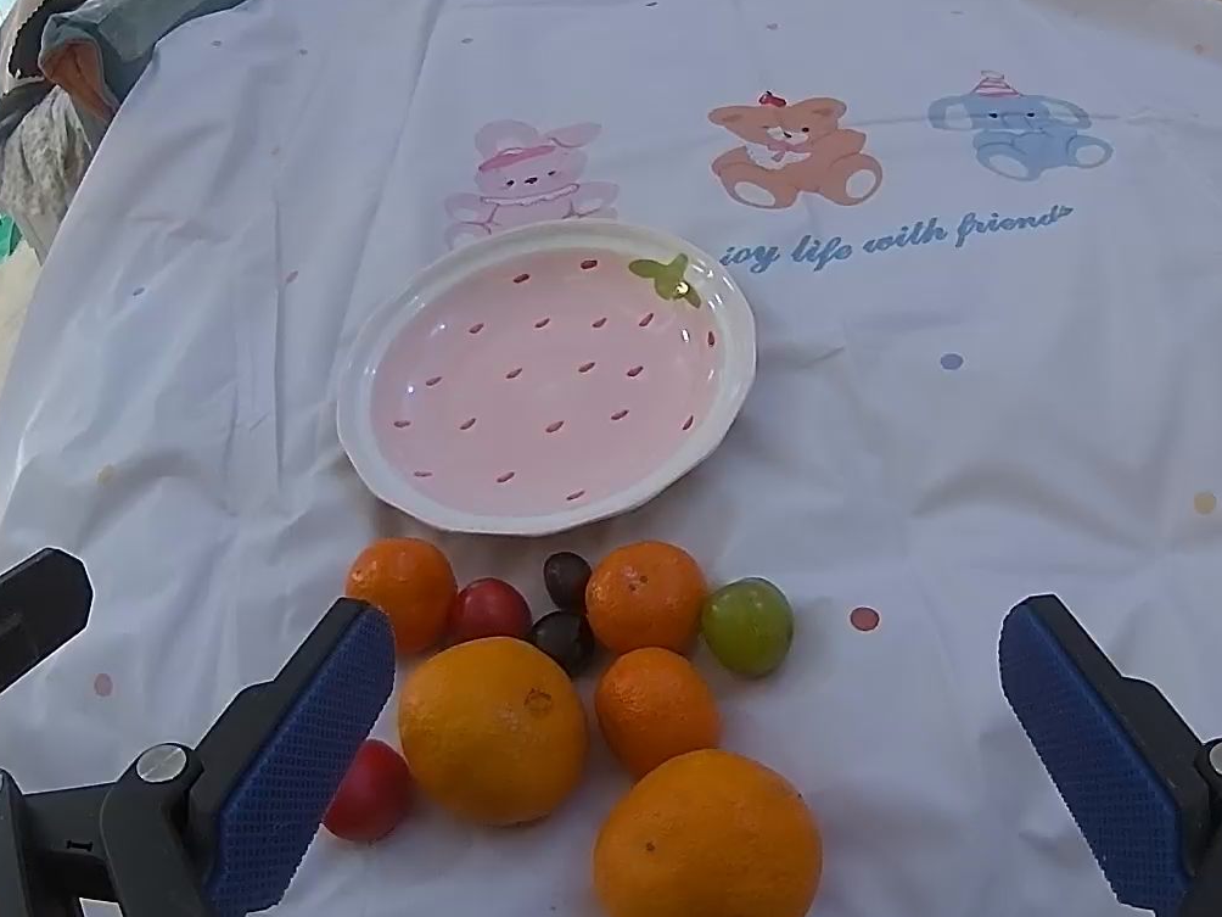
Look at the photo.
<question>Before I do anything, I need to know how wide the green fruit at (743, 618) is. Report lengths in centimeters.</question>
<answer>Roughly 3.0 centimeters.</answer>
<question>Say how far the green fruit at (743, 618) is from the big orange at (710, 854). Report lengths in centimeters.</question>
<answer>My estimate is 8.8 centimeters.</answer>
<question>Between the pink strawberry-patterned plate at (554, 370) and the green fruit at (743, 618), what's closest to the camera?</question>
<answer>Closer: the green fruit</answer>
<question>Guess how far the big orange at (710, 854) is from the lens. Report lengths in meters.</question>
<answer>It's roughly 0.162 meters from the lens.</answer>
